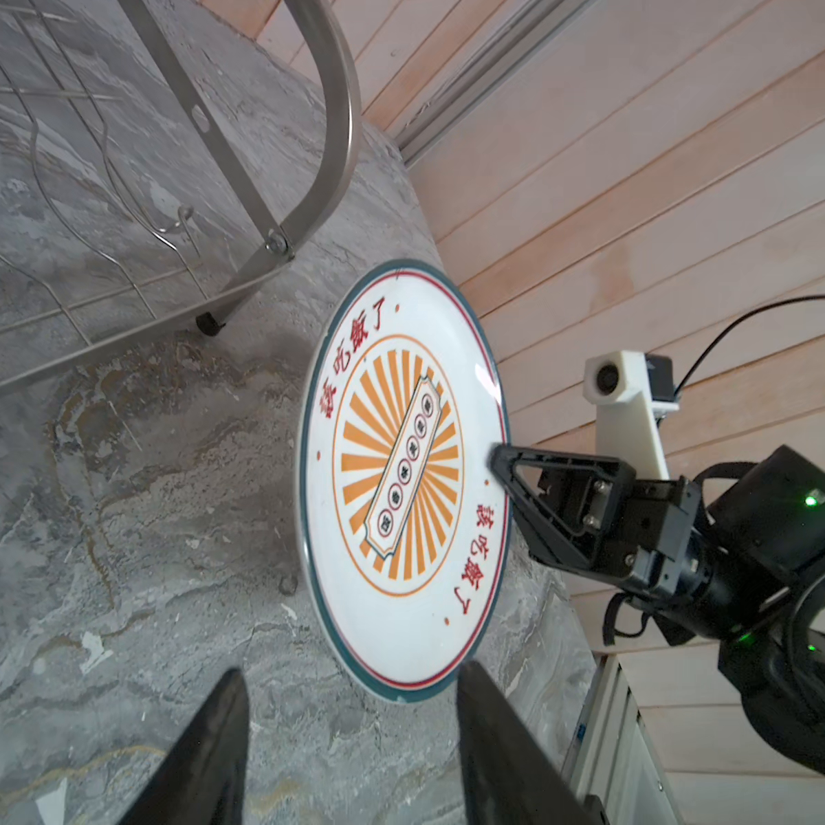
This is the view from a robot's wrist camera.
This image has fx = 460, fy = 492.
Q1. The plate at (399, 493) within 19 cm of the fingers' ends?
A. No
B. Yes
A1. B

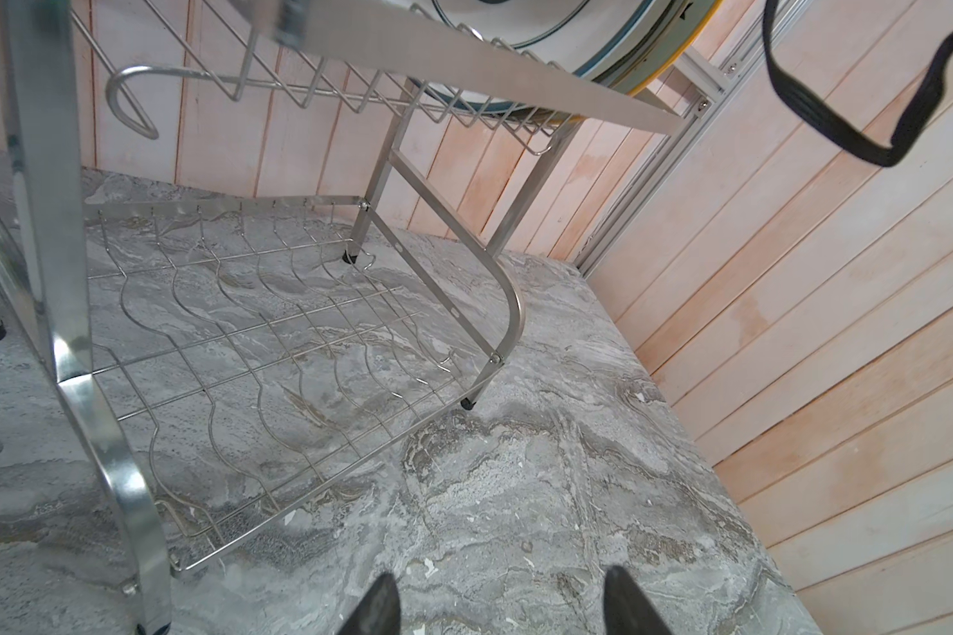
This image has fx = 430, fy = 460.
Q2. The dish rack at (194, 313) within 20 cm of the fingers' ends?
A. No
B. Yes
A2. A

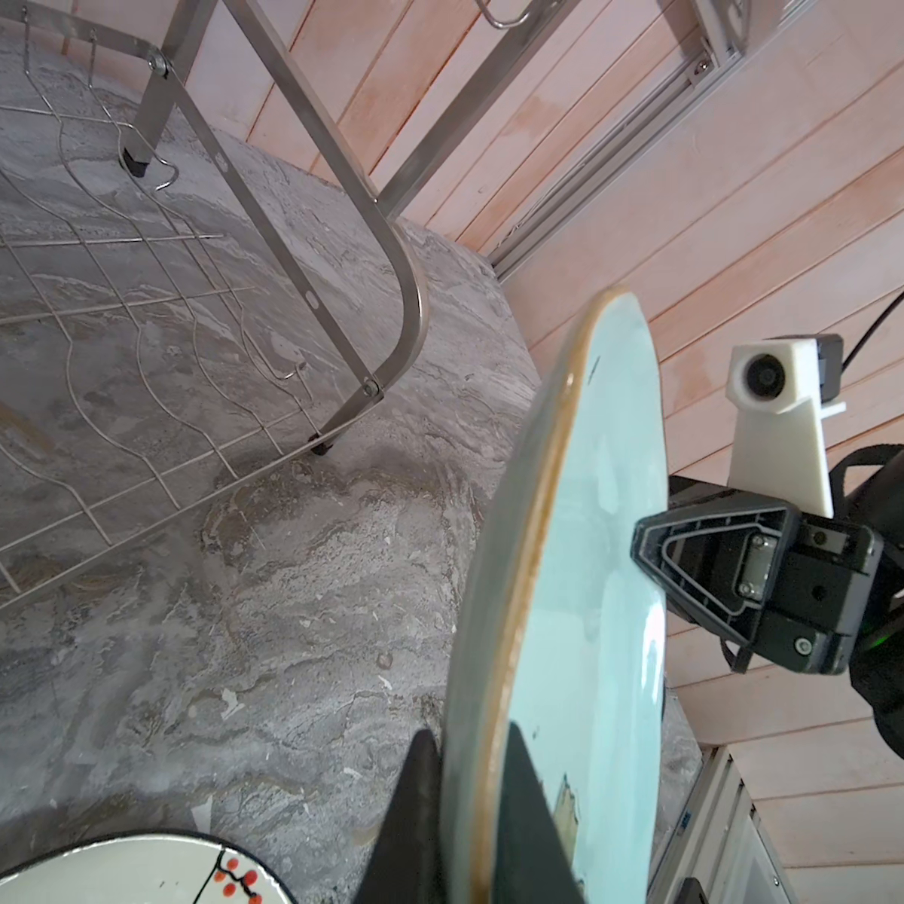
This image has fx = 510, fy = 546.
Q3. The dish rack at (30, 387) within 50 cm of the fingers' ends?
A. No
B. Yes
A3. B

